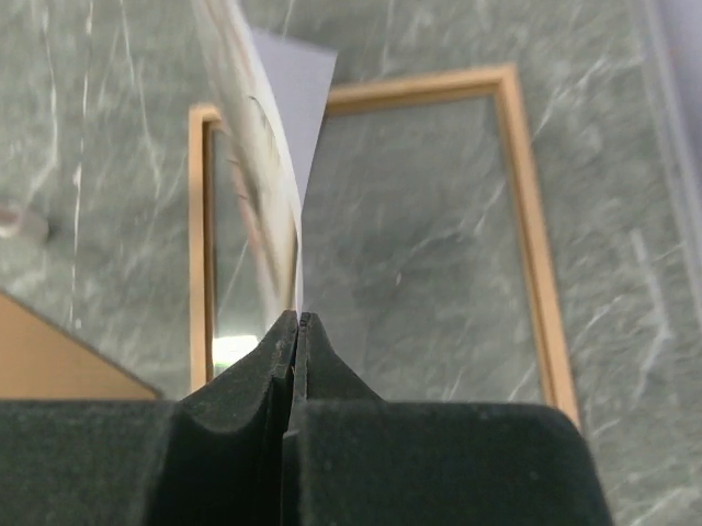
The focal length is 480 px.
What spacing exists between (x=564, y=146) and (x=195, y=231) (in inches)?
14.81

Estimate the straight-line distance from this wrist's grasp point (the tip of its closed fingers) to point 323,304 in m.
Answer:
0.313

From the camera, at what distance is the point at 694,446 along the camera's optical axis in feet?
1.374

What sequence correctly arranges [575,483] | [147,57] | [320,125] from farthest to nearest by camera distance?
[147,57] → [320,125] → [575,483]

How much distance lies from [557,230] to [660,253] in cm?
9.2

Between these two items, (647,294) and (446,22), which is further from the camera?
(446,22)

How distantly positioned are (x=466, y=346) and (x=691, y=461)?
0.664 feet

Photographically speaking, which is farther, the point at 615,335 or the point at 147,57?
the point at 147,57

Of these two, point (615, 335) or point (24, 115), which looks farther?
point (24, 115)

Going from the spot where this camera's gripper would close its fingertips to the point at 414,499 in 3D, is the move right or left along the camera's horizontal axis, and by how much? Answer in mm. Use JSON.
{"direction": "right", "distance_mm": 20}

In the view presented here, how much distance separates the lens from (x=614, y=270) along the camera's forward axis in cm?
45.3

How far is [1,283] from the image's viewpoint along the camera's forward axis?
1.586 feet

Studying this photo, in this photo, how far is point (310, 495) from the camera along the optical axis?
0.097ft

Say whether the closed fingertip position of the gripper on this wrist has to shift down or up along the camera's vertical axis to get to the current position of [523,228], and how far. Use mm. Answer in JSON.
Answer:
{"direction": "up", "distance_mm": 51}

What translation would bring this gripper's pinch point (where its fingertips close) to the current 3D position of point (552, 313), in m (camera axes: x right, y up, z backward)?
(0.195, -0.028, -0.289)

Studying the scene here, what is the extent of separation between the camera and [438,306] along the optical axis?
0.454 meters

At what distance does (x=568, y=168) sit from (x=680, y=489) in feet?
0.964

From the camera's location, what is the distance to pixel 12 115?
525 mm

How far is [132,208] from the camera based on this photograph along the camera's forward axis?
49.3 cm

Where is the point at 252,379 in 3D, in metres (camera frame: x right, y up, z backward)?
(-0.019, -0.022, -0.088)

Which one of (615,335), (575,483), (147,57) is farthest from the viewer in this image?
(147,57)

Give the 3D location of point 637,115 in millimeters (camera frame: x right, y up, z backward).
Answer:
(279, 145, -482)

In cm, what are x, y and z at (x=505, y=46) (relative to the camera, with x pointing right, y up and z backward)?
(15.9, 22.6, -50.5)

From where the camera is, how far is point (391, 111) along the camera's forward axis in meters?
0.497

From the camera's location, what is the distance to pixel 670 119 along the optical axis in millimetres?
482

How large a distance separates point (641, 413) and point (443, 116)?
32.7 cm

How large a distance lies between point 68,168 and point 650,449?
24.97 inches
